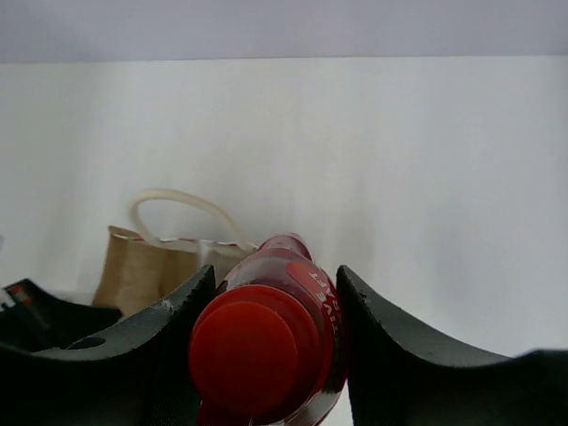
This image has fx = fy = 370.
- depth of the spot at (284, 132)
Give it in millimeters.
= 592
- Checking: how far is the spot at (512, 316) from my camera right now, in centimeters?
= 47.5
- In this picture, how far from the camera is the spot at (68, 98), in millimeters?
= 665
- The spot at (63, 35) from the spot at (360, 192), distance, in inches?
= 21.7
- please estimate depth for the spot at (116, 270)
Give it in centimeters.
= 41.9
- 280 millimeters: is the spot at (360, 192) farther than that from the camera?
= Yep.
